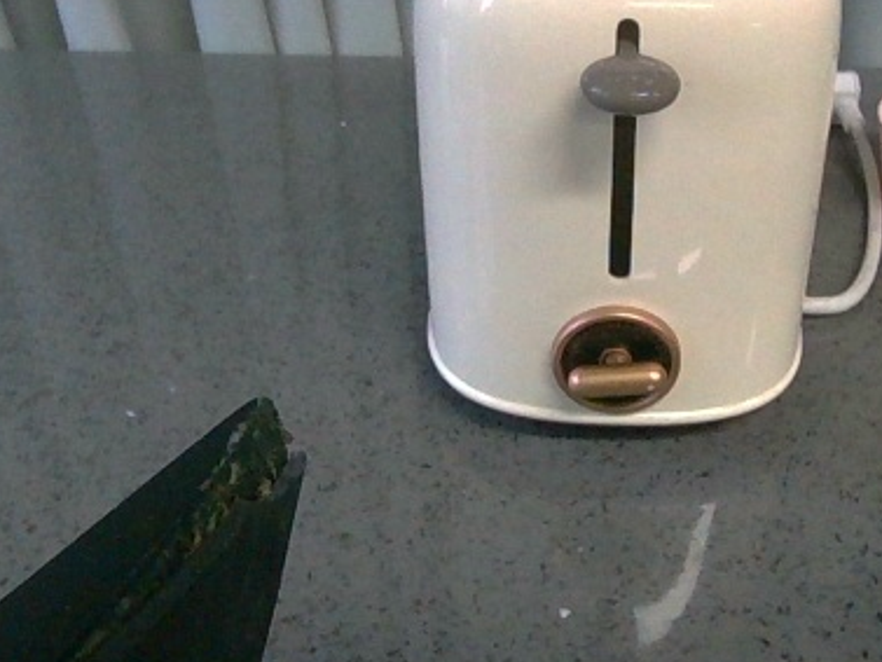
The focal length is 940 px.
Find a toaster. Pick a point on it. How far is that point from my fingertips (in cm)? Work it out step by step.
Where the fingertips would meet: pixel (658, 411), depth ~ 10.2 cm
Toaster: pixel (628, 71), depth ~ 22.5 cm
Forward = object depth - fingertip depth = 22.5 - 10.2 = 12.3 cm
Right of the fingertips ~ 0.3 cm
Down from the fingertips ~ -5.6 cm
Straight-line distance = sqrt(forward**2 + right**2 + down**2) = sqrt(12.3**2 + 0.3**2 + (-5.6)**2) = 13.5 cm
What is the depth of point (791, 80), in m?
0.252
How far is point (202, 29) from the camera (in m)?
0.639
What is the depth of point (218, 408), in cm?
33.0
